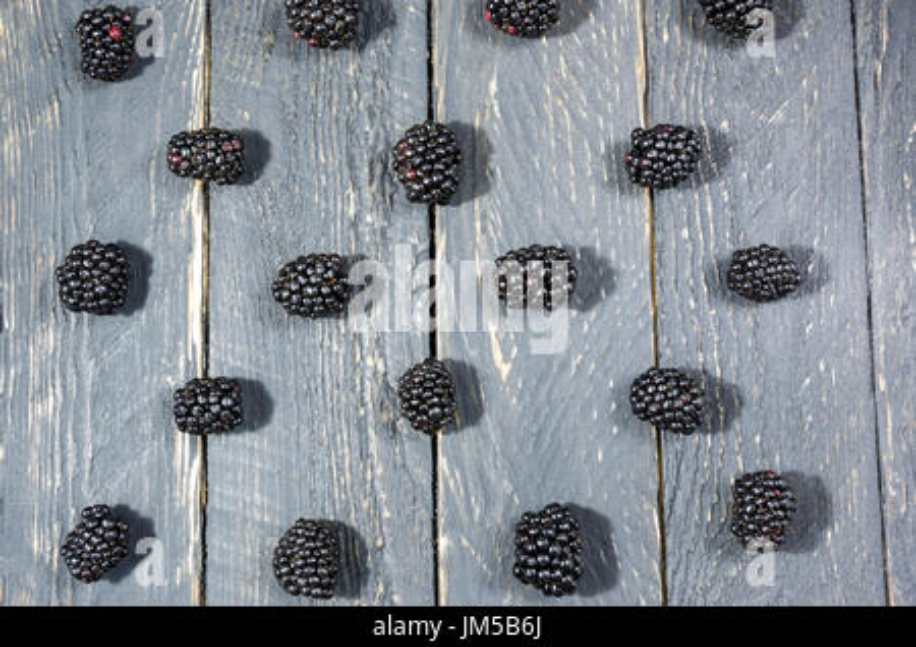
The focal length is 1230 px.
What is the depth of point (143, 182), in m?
0.403
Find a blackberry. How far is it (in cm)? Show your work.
Position in the image: (548, 550)
Edges: (546, 507), (556, 597)
Size in the image = sqrt((556 - 546)^2 + (597 - 507)^2) = 91 px
Actual size ≈ 2.7 cm
Distance from the camera = focal length * actual size / size in the image = 1230 * 2.7 / 91 = 36.5 cm
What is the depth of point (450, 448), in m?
0.393
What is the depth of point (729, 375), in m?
0.397
